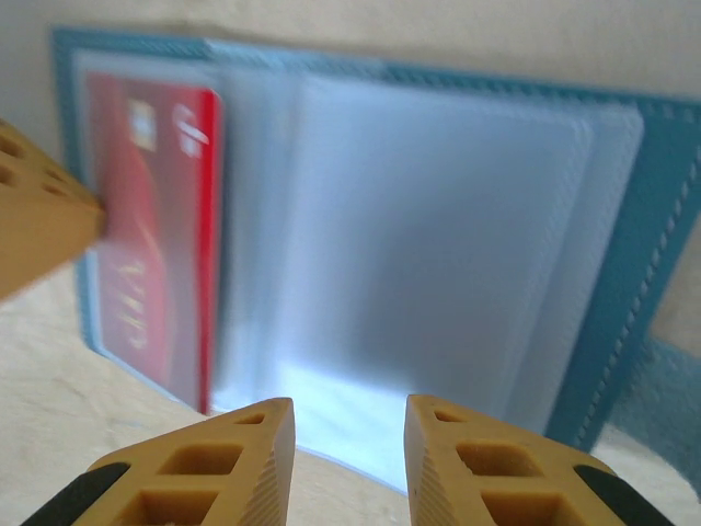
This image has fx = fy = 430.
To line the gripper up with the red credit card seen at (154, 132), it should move 0.049 m left and 0.053 m up.
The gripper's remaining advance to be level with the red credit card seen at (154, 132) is 0.040 m.
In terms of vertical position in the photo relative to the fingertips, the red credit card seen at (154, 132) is further up.
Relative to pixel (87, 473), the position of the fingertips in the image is higher.
